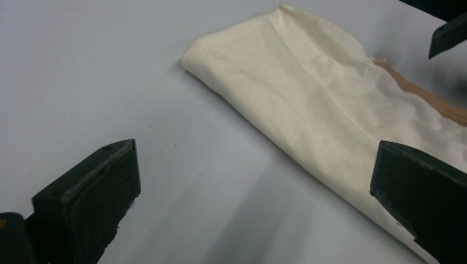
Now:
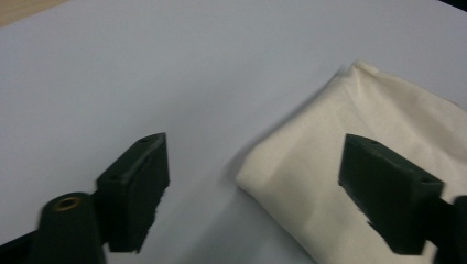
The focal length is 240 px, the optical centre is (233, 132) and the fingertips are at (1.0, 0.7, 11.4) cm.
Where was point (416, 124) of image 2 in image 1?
[318, 43]
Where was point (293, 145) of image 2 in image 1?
[224, 40]
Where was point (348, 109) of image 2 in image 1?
[267, 26]
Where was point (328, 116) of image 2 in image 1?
[251, 27]
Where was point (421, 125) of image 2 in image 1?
[321, 43]
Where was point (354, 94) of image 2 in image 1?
[275, 22]
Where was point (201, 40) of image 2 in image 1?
out of view
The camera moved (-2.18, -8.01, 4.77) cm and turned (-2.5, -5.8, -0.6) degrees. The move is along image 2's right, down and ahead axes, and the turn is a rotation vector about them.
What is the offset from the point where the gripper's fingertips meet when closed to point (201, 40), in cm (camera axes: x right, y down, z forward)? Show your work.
In image 1: out of view, so can't triangulate
Depth ≈ 19.3 cm
Right of the camera = (x − centre x) × depth ÷ focal length = (201 − 233) × 19.3 ÷ 240 = -2.6 cm
Down from the camera = (y − centre y) × depth ÷ focal length = (40 − 132) × 19.3 ÷ 240 = -7.4 cm
From the fingertips = (right, down, depth) − fingertips = (-2.6, -7.4, 19.3) − (1.0, 0.7, 11.4) = (-3.6, -8.1, 7.9) cm
Between the fingers? no
